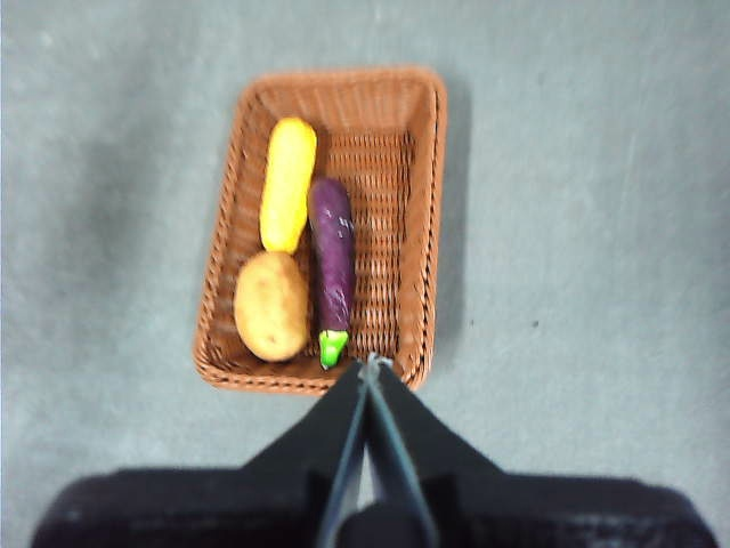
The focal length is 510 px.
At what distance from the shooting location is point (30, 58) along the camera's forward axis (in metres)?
0.63

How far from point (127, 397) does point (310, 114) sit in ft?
1.05

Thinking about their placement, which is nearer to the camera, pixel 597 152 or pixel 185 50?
pixel 597 152

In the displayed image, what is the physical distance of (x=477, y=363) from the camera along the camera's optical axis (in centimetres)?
44.6

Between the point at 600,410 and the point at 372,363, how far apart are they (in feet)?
1.19

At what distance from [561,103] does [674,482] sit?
0.34 meters

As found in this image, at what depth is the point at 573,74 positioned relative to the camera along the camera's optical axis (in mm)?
503

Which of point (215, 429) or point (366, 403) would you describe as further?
point (215, 429)

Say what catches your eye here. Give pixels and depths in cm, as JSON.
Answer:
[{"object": "corn", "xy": [288, 183], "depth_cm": 46.2}, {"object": "eggplant", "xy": [333, 257], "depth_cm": 43.4}, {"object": "potato", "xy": [272, 305], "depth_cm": 41.6}]

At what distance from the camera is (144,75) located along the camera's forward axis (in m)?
0.59

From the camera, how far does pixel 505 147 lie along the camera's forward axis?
494mm

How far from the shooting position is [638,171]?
0.47 metres

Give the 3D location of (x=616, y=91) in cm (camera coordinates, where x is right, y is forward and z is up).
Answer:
(23.0, 49.0, 17.1)

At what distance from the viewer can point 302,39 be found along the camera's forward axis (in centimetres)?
57.1

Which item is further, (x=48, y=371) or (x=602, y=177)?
(x=48, y=371)

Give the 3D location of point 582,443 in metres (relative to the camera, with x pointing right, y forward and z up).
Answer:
(0.167, 0.415, -0.138)

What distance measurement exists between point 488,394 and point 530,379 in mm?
37

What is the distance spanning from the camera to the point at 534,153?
488 millimetres
